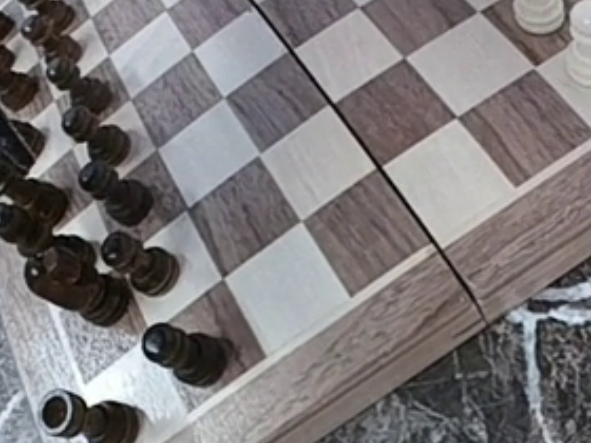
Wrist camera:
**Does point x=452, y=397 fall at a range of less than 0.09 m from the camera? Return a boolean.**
False

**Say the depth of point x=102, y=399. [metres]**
Roughly 0.213 m

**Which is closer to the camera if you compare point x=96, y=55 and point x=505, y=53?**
Point x=505, y=53

